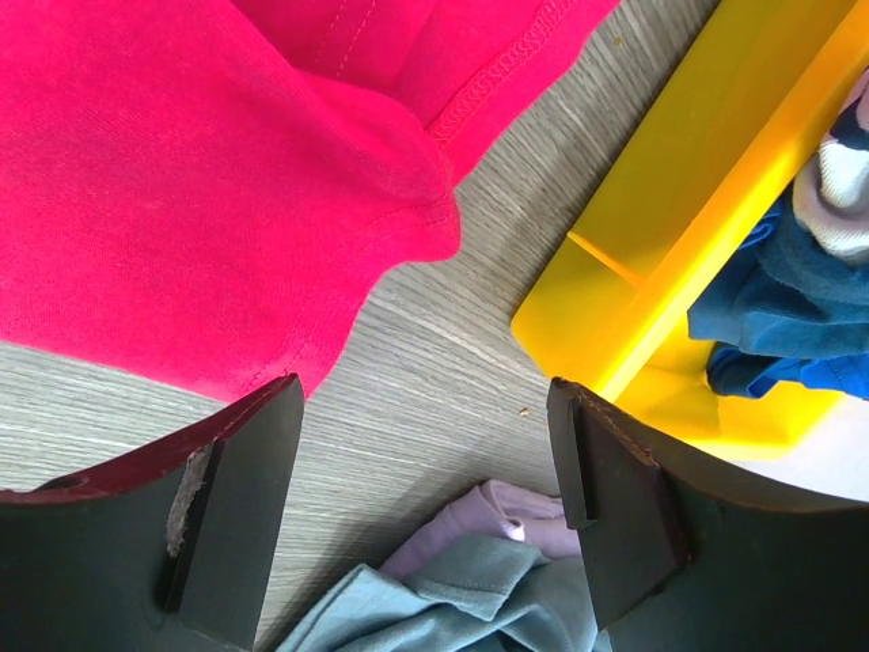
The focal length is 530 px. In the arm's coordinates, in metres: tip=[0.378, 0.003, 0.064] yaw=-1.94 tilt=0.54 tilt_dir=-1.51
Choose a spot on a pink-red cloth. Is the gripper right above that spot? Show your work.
Pink-red cloth: at (222, 166)
Spot straight below the gripper: (366, 309)
Gap right in the image: about -0.034 m
Gap up in the image: about 0.055 m
Image right, in the arm's axes = (cos(yaw), sin(yaw)) = (cos(-1.94), sin(-1.94)) = (-0.361, -0.933)
Image up, in the arm's axes = (-sin(yaw), cos(yaw)) = (0.933, -0.361)
Move = gap right * image right + gap up * image up = -0.034 * (-0.361, -0.933) + 0.055 * (0.933, -0.361) = (0.064, 0.012) m
Goal = tip + move = (0.378, 0.003) + (0.064, 0.012) = (0.442, 0.015) m
Length of the move = sqrt(0.064^2 + 0.012^2) = 0.065 m
Lined up (within 0.02 m)? 0.065 >= 0.02, so no
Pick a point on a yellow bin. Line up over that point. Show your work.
Yellow bin: at (755, 94)
Spot straight below the gripper: (366, 309)
Gap right in the image: about 0.113 m
Gap up in the image: about 0.064 m
Image right, in the arm's axes = (cos(yaw), sin(yaw)) = (cos(-1.94), sin(-1.94)) = (-0.361, -0.933)
Image up, in the arm's axes = (-sin(yaw), cos(yaw)) = (0.933, -0.361)
Move = gap right * image right + gap up * image up = 0.113 * (-0.361, -0.933) + 0.064 * (0.933, -0.361) = (0.019, -0.129) m
Goal = tip + move = (0.378, 0.003) + (0.019, -0.129) = (0.397, -0.126) m
Length of the move = sqrt(0.019^2 + (-0.129)^2) = 0.130 m
Lined up to begin with (within 0.02 m)? 0.130 >= 0.02, so no
